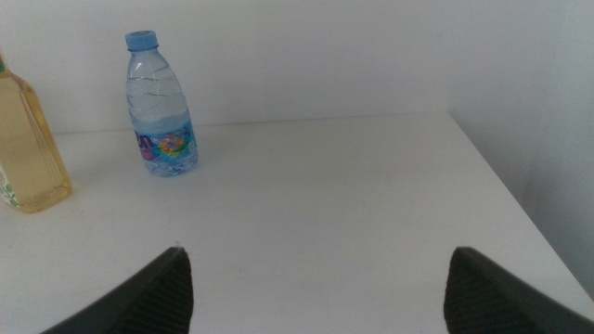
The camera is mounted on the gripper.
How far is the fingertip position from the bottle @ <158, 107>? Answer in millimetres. About 404 mm
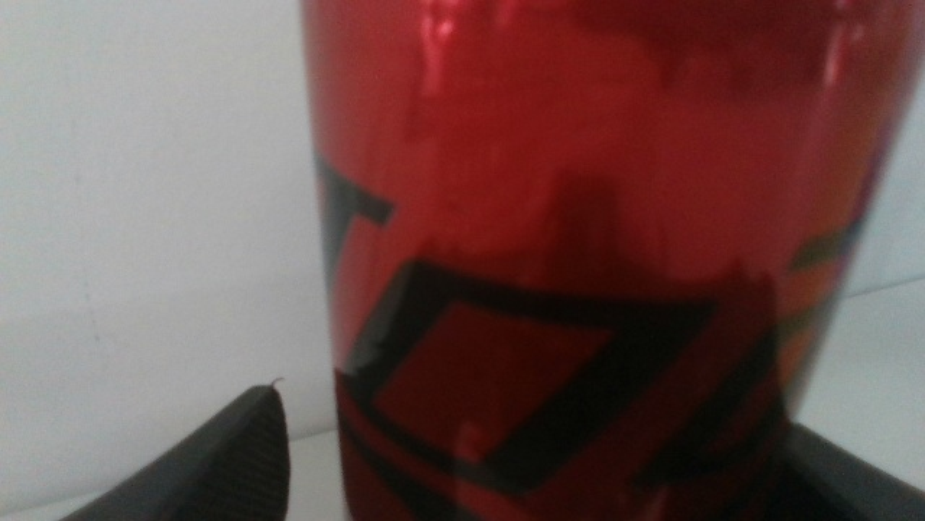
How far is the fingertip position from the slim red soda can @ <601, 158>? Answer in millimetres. About 98 mm
